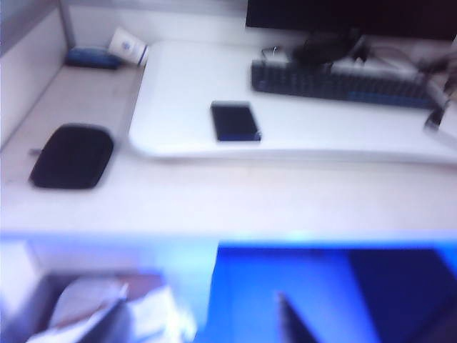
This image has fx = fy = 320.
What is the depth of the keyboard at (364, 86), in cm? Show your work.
Physical size ≈ 41.4 cm
Edge pixels: (251, 75), (429, 93)
Apparent size = √((429 - 251)² + (93 - 75)²) = 179 px
Depth = focal length · physical size / apparent size = 320 · 41.4 / 179 = 74.0 cm
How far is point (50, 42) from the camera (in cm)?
75.9
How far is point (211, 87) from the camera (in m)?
0.714
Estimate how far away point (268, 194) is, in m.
0.572
